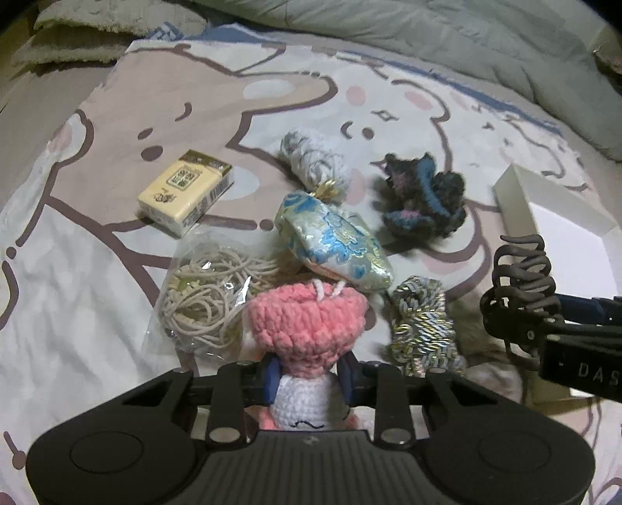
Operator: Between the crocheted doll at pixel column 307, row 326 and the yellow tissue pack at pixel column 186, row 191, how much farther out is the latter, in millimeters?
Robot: 91 mm.
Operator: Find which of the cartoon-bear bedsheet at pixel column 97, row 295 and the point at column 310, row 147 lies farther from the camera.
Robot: The point at column 310, row 147.
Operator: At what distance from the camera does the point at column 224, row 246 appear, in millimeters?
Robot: 194 mm.
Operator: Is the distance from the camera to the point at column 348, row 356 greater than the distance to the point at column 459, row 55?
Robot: No.
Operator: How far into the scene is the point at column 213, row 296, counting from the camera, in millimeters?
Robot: 173 mm.
